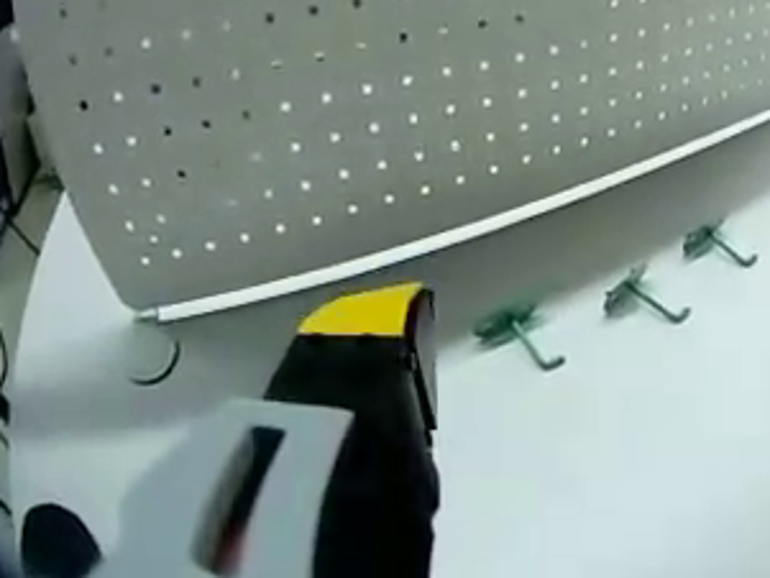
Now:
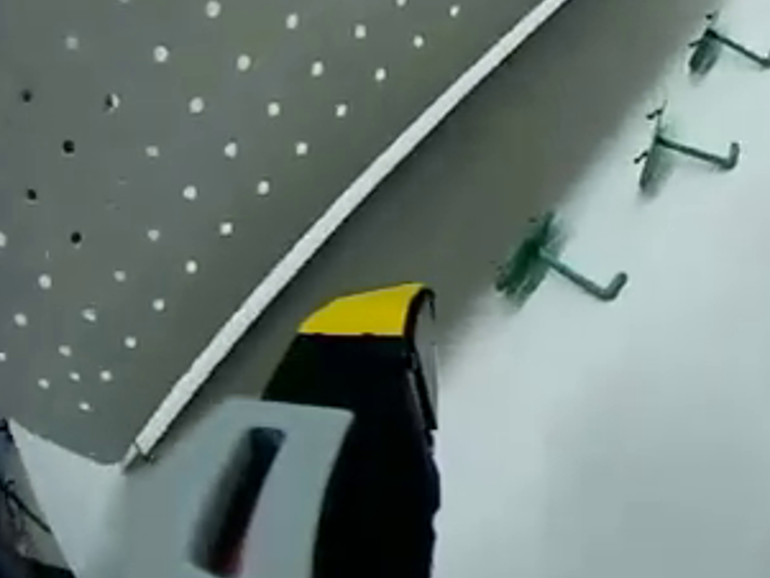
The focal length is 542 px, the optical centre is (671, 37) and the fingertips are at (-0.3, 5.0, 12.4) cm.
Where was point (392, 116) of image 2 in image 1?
[425, 221]
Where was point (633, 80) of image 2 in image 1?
[632, 249]
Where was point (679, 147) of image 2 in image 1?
[645, 297]
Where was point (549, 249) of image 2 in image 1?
[522, 325]
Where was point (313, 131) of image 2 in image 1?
[364, 203]
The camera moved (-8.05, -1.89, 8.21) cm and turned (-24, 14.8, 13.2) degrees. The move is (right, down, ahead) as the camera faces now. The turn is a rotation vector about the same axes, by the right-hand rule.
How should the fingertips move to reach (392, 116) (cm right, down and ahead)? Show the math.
Match in image 1: (425, 221)
Lens distortion: too large to triangulate
Depth ~ 23.8 cm
Right of the camera ~ -13.6 cm
Down from the camera ~ 3.8 cm
Offset = (right, down, depth) - fingertips = (-13.6, 3.8, 23.8) - (-0.3, 5.0, 12.4) = (-13.3, -1.2, 11.4) cm
Would closing now pinch that exact spot? no
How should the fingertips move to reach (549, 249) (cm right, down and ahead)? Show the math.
Match in image 1: (522, 325)
Lens distortion: too large to triangulate
Depth ~ 21.5 cm
Right of the camera ~ -5.2 cm
Down from the camera ~ 9.0 cm
Offset = (right, down, depth) - fingertips = (-5.2, 9.0, 21.5) - (-0.3, 5.0, 12.4) = (-4.9, 4.0, 9.1) cm
Would closing now pinch that exact spot? no
